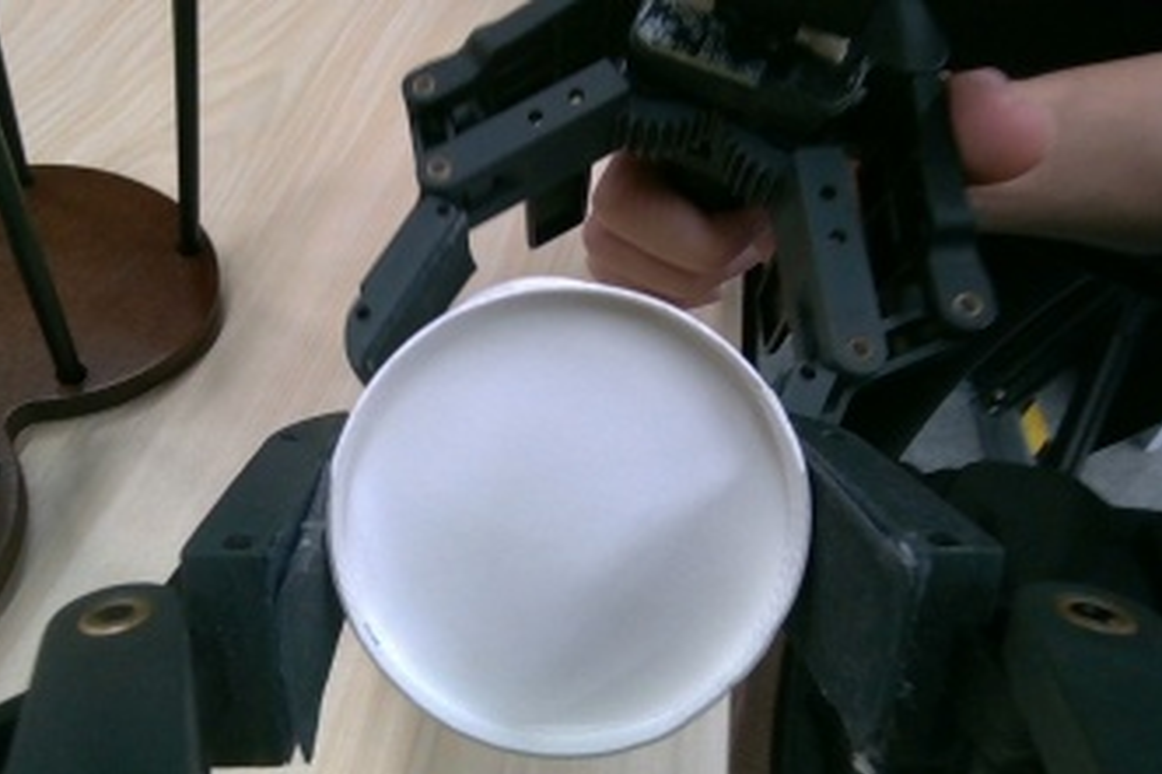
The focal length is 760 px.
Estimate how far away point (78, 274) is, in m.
0.25
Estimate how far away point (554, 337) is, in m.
0.09
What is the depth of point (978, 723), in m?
0.07
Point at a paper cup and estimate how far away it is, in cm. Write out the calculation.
Location: (568, 502)
Edge pixels: (400, 351), (734, 686)
Span in pixels = √((734 - 400)² + (686 - 351)²) = 473 px
True span ≈ 5.1 cm
Distance from the camera = focal length × true span / span in pixels = 760 × 5.1 / 473 = 8.2 cm
